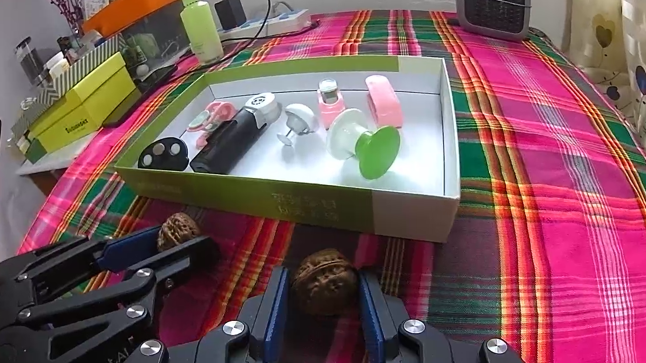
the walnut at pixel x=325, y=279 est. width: 1.1 in
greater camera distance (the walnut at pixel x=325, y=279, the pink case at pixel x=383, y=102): the pink case
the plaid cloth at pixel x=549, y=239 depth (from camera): 4.5 in
